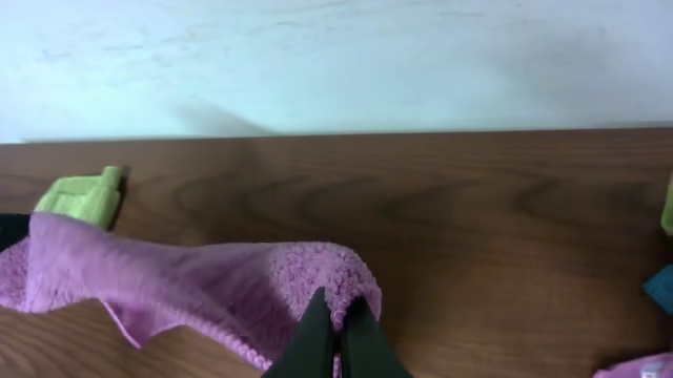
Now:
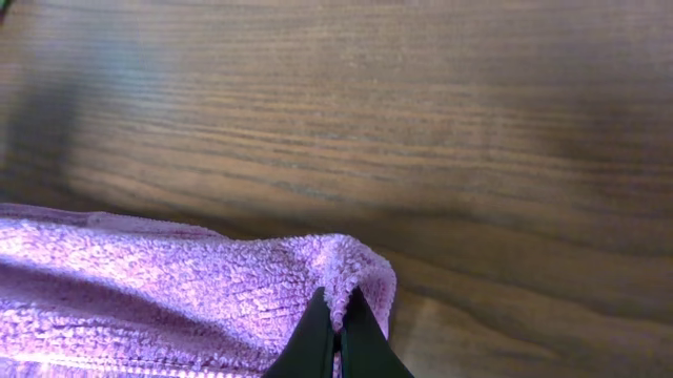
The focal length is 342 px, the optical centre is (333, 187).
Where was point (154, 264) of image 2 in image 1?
out of view
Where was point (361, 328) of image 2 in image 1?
on the gripper
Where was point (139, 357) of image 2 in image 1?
out of view
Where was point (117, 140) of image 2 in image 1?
[184, 334]
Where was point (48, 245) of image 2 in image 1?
out of view
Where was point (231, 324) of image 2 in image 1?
out of view
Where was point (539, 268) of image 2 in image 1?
out of view
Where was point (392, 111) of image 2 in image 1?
hidden
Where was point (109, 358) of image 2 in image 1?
out of view
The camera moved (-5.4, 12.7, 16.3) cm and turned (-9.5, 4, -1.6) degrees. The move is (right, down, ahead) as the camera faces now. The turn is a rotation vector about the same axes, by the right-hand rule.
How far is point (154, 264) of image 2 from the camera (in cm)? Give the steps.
In image 1: out of view, so can't triangulate
Depth by eye: about 17.0 cm
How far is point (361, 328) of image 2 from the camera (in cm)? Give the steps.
In image 1: it moves with the camera, so can't triangulate
Depth by eye: about 7.0 cm
